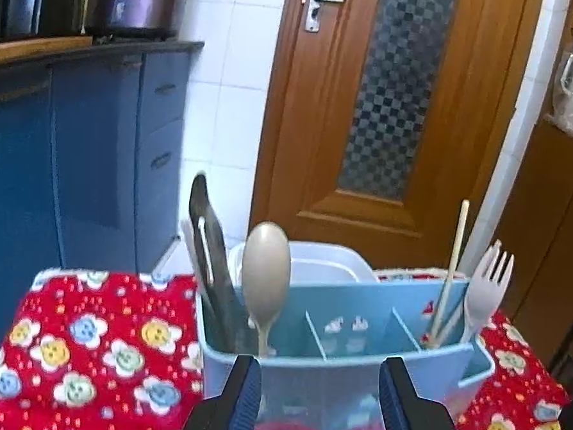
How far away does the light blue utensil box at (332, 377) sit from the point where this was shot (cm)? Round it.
18
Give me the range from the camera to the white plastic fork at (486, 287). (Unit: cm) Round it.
26
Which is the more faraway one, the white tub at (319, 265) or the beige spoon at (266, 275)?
white tub
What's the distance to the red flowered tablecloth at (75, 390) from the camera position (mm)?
273
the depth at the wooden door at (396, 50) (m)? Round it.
1.18
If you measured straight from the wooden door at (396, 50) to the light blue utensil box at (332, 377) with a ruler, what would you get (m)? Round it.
1.28
